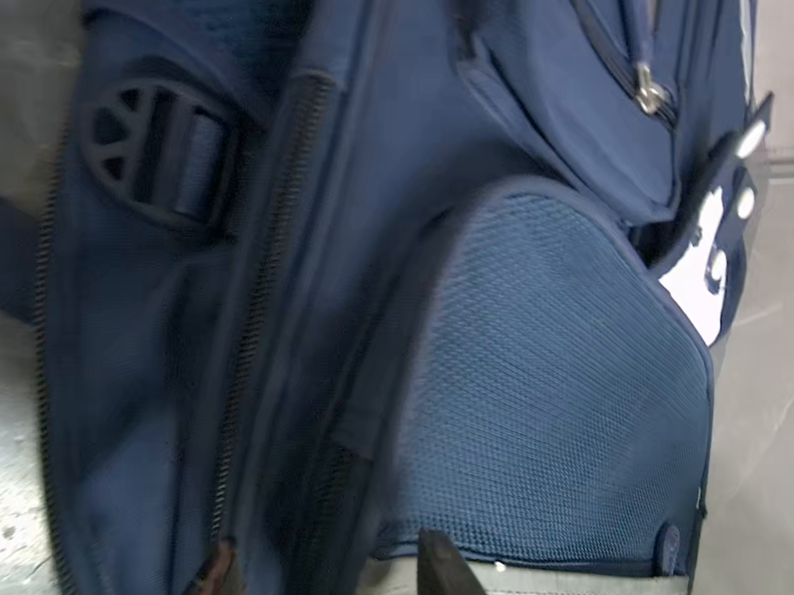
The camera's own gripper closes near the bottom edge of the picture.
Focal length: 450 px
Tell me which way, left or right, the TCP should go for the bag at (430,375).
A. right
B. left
A.
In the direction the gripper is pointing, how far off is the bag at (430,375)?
0.029 m.
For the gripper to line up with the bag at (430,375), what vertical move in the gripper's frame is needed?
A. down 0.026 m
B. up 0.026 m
B.
